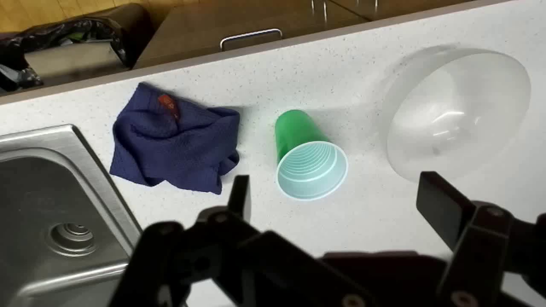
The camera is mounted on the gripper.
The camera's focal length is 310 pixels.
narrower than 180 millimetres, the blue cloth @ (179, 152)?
Yes
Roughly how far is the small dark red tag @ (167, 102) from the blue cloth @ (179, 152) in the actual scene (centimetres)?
Approximately 6 centimetres
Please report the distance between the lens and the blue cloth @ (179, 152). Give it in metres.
Approximately 0.41 metres
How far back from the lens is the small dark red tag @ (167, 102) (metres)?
Approximately 0.40 metres
